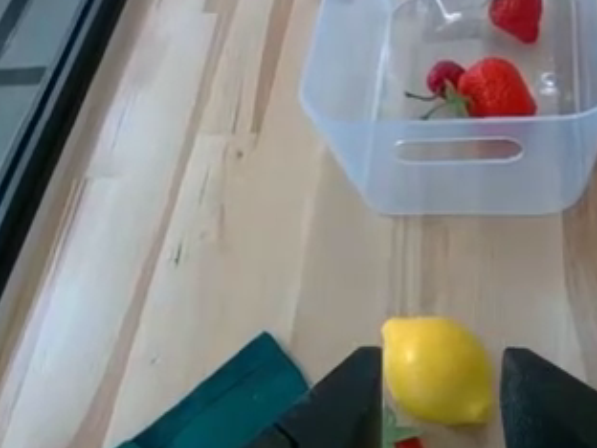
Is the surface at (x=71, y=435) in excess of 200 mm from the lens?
yep

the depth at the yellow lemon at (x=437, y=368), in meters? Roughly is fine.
Maybe 0.25 m.

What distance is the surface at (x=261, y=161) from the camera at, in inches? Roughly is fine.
Close to 15 in.

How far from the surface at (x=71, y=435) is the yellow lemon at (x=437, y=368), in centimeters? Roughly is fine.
My estimate is 19 cm.

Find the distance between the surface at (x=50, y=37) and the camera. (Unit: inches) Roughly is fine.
Close to 85 in.

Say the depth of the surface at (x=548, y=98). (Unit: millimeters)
343 mm.

